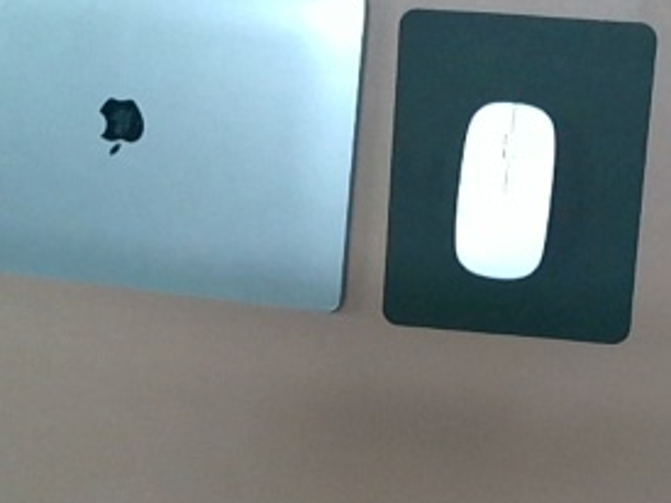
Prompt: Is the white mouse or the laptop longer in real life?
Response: The laptop.

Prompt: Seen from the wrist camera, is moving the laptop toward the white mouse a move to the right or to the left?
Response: Right.

